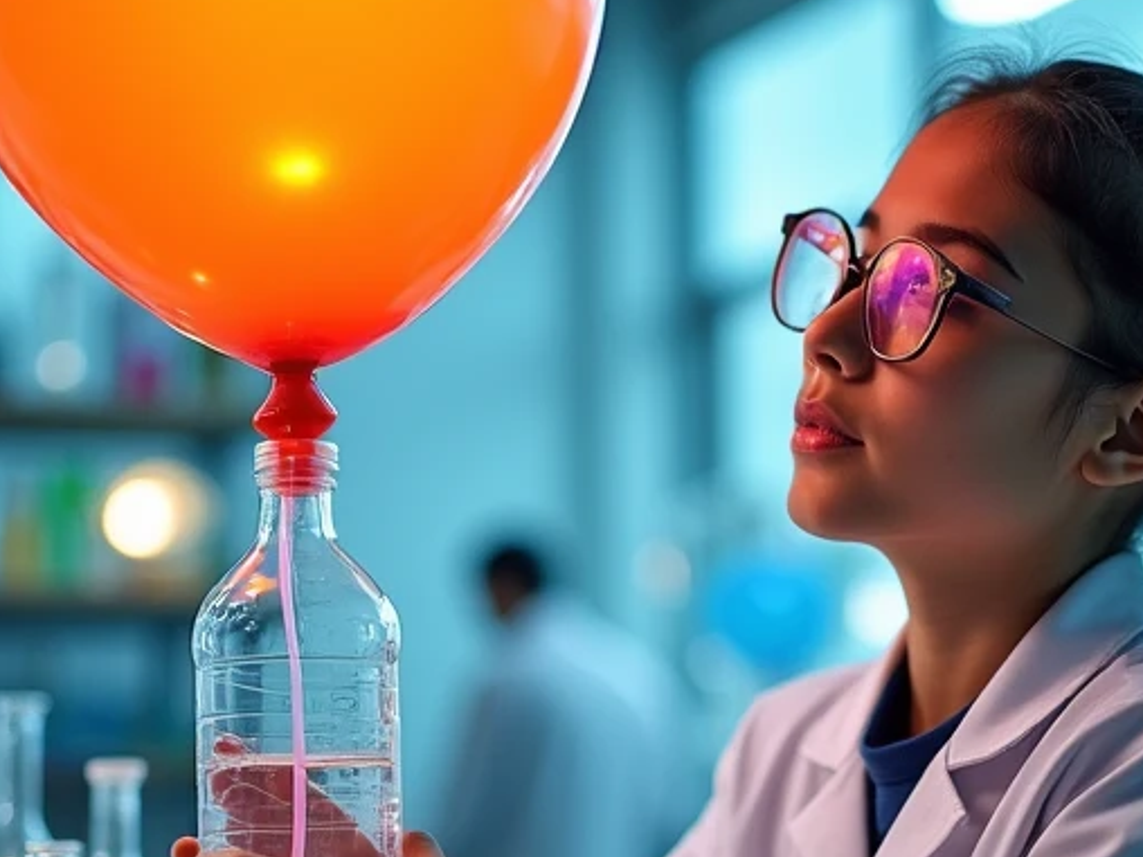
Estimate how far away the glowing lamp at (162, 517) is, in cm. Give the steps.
Edges: (99, 511), (212, 511)
Actual span ≈ 27.8 cm
Span in pixels = 212 − 99 = 113 px
Focal length ≈ 2410 px
Depth = focal length × actual span ÷ span in pixels = 2410 × 27.8 ÷ 113 = 592.9 cm
